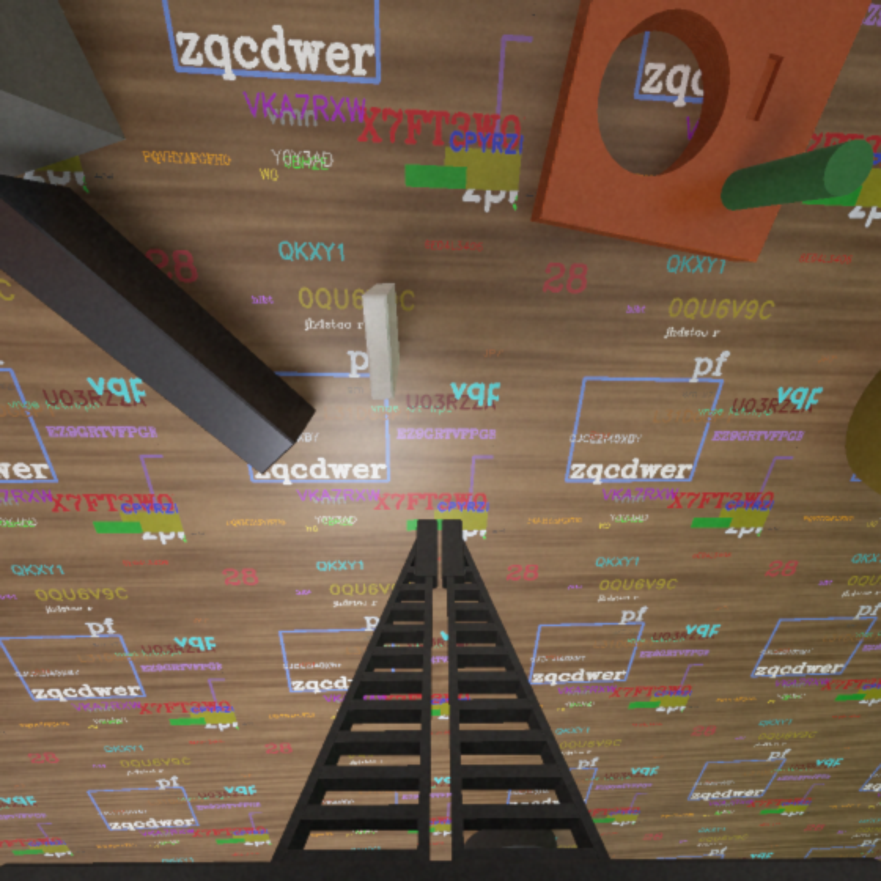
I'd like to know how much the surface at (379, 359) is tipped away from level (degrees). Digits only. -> 0
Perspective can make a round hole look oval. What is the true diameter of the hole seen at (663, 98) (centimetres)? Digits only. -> 4.7
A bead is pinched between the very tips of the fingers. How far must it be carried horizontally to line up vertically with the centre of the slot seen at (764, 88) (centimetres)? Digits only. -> 17.8
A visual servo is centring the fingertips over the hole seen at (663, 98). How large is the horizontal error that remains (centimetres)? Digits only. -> 15.3
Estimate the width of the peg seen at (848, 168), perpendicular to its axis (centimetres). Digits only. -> 1.4
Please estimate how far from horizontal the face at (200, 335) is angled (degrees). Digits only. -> 90
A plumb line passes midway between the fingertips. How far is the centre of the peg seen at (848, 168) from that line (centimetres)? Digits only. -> 15.7
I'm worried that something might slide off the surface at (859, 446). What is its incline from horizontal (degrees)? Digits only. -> 82
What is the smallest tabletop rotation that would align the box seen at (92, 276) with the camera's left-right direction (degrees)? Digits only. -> 48
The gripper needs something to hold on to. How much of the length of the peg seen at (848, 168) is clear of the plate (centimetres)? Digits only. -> 4.5
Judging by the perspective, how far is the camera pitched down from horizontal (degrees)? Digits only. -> 65
